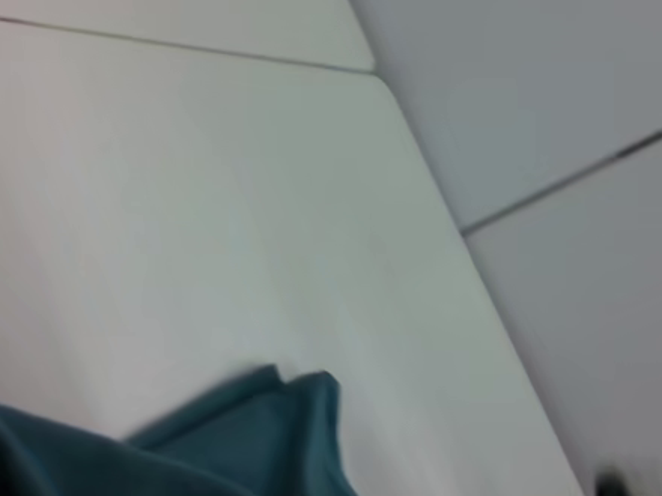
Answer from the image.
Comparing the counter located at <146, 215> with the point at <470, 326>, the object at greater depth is the point at <470, 326>.
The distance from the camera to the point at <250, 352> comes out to 54.4 centimeters.
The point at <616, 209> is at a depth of 81.3 centimeters.
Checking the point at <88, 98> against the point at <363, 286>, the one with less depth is the point at <88, 98>.
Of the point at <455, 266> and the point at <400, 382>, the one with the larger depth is the point at <455, 266>.
